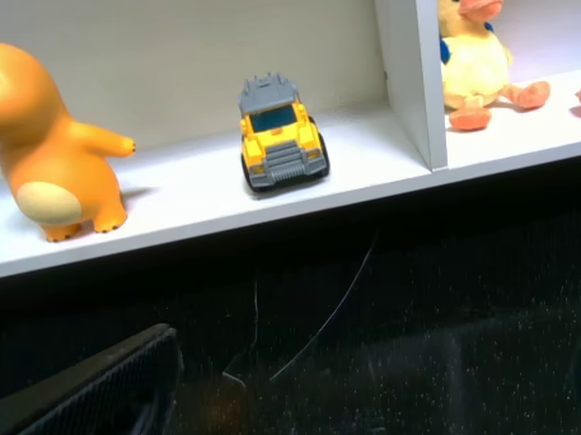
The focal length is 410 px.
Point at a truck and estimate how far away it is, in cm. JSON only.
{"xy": [281, 132], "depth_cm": 28.6}
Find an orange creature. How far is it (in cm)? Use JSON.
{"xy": [36, 146], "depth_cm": 26.7}
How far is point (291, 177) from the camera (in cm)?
29.8
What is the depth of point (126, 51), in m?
0.410
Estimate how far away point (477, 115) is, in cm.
33.3
